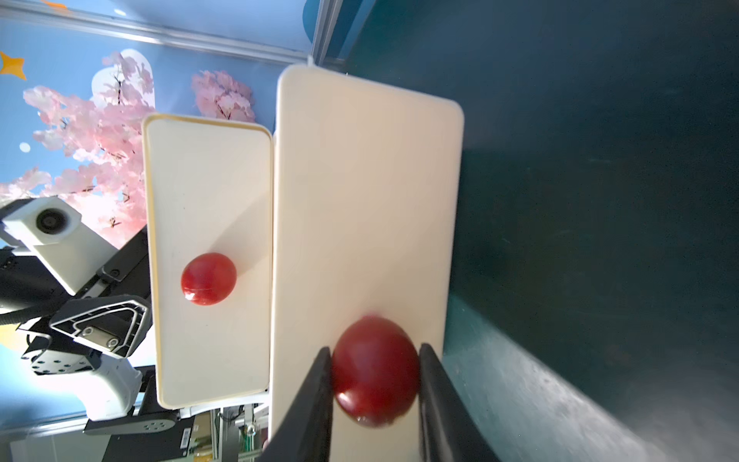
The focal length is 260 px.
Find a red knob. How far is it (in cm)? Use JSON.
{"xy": [375, 367], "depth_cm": 8.0}
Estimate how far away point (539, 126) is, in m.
0.15
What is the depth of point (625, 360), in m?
0.11
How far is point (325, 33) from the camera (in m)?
0.56
